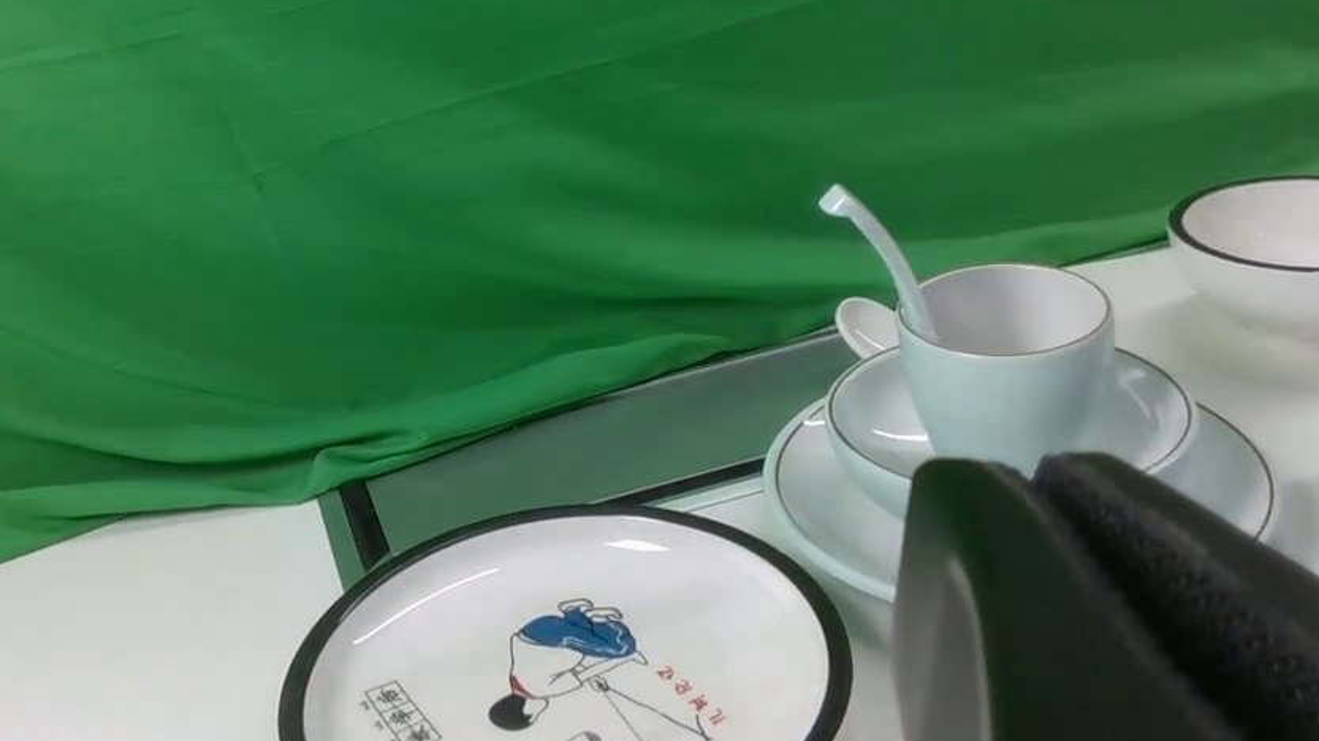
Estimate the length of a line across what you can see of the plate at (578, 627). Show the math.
Physical size ≈ 18.6 cm
Edge pixels: (312, 628), (843, 628)
Size in pixels = 843 - 312 = 531 px
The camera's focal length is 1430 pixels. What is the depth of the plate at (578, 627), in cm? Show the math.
Depth = focal length × physical size / size in pixels = 1430 × 18.6 / 531 = 50.1 cm
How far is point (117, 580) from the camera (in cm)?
61.5
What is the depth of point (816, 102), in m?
0.704
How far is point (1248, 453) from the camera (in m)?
0.537
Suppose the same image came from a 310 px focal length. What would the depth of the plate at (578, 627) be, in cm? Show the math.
Depth = focal length × physical size / size in pixels = 310 × 18.6 / 531 = 10.9 cm
